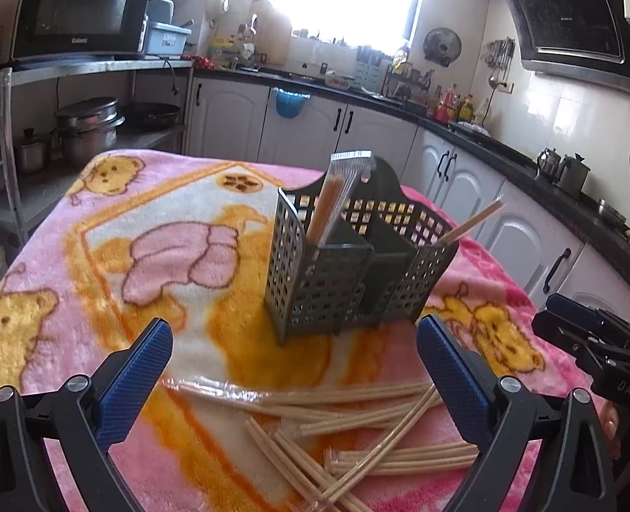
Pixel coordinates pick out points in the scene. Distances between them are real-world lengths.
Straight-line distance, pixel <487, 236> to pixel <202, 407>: 38.1 inches.
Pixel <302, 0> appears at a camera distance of 61.2 inches.
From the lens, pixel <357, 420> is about 8.6 inches away.
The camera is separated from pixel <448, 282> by 16.5 inches.
